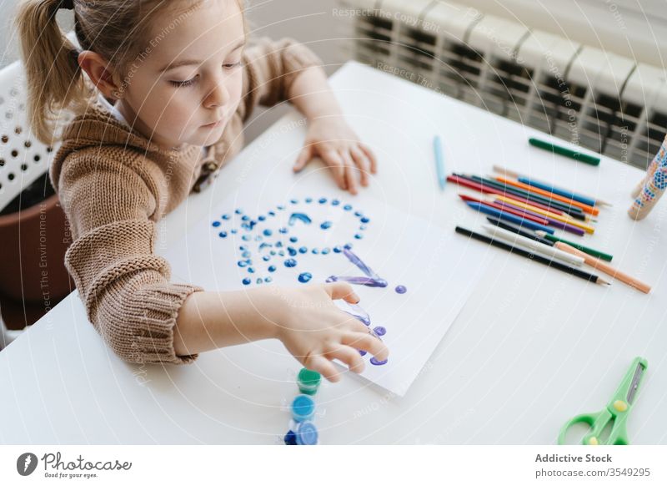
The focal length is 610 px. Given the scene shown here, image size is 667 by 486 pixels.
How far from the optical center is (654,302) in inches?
22.9

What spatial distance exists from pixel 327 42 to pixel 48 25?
2.19 ft

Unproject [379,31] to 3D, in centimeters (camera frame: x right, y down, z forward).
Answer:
(8, -36, 104)

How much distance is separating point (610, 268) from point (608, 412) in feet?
0.56

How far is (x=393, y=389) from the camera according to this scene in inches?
19.7

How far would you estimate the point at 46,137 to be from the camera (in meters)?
0.69

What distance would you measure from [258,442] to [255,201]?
0.91ft

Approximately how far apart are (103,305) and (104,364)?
0.05 meters

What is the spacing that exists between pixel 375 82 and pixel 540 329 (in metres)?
0.43

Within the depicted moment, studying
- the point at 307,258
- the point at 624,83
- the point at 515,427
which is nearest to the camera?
the point at 515,427

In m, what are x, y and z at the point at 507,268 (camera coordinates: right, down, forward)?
(0.17, 0.03, 0.61)

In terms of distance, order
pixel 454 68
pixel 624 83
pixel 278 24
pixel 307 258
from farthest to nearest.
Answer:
1. pixel 278 24
2. pixel 454 68
3. pixel 624 83
4. pixel 307 258

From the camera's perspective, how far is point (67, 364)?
51 centimetres

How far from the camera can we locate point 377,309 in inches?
22.0

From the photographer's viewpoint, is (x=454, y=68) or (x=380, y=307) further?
(x=454, y=68)

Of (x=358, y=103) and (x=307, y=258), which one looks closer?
(x=307, y=258)

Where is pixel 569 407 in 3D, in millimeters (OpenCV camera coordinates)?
(192, 133, 499)

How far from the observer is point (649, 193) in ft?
2.09

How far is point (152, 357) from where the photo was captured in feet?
1.65

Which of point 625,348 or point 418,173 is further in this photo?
point 418,173

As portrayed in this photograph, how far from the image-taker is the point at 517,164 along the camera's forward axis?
72 centimetres

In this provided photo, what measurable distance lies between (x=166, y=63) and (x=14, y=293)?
0.52 m

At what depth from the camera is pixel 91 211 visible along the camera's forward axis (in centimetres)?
55
